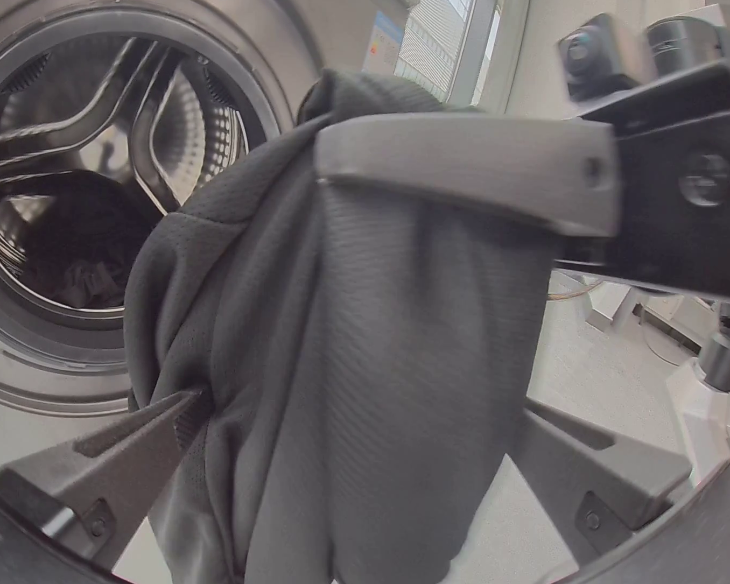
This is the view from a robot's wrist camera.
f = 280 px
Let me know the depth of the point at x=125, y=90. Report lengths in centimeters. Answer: roughly 25.3 cm
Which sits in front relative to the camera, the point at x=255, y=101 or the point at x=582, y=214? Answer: the point at x=582, y=214
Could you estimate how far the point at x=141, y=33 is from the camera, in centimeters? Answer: roughly 9.9 cm
